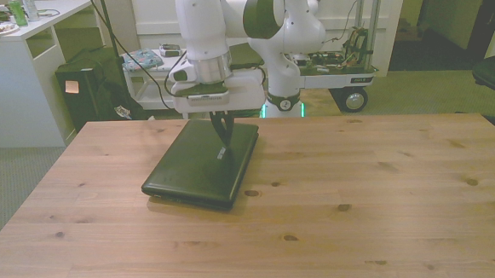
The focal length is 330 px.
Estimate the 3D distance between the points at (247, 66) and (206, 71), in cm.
8.3
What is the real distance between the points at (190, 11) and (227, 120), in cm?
24.6
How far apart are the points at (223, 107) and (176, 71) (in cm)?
12.4
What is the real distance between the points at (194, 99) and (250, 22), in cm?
19.9
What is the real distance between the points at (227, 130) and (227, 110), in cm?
5.2
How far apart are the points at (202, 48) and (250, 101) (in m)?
0.148
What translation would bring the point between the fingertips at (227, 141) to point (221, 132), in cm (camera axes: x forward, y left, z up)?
-2.6, 1.3, 2.1
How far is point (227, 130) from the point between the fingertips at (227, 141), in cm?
4.3
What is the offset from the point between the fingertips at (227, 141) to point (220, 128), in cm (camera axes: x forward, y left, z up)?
-3.2, 1.5, 3.1
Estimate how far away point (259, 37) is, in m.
0.647
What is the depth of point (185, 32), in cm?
61.5
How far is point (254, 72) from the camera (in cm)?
67.1
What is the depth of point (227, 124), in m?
0.748
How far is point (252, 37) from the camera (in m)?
0.658
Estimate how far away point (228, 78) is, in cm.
67.6
